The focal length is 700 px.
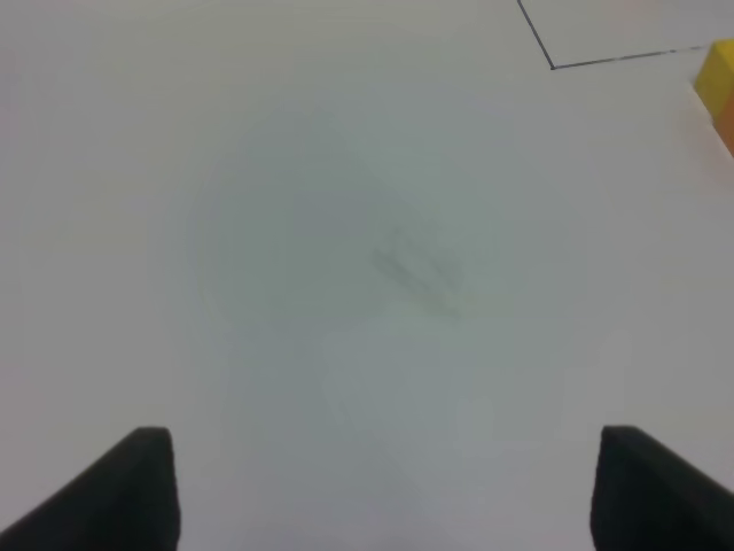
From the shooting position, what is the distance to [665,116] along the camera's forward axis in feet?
1.519

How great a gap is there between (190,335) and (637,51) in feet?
1.196

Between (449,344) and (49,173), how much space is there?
11.20 inches

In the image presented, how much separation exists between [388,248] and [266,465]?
0.470 feet

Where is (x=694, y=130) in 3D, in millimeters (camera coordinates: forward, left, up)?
(454, -212, 91)

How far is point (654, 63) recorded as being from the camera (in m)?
0.492

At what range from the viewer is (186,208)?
438mm

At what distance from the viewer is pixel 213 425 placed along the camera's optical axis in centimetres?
35.5

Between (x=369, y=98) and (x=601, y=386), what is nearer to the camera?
(x=601, y=386)

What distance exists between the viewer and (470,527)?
0.321 metres

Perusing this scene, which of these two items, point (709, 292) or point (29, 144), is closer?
point (709, 292)

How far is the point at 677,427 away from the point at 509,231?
0.140 metres

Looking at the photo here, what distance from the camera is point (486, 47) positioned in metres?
0.510

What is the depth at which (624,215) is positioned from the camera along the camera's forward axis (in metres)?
0.419

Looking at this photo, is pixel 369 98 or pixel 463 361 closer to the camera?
pixel 463 361

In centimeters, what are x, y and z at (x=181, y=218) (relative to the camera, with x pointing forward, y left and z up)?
(43.3, 11.4, 3.3)

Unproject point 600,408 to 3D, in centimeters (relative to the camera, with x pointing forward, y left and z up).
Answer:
(35.2, -11.7, -6.8)

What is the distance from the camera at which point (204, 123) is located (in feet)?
1.575

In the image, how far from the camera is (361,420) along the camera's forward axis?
0.353 metres

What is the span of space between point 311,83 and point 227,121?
66 millimetres
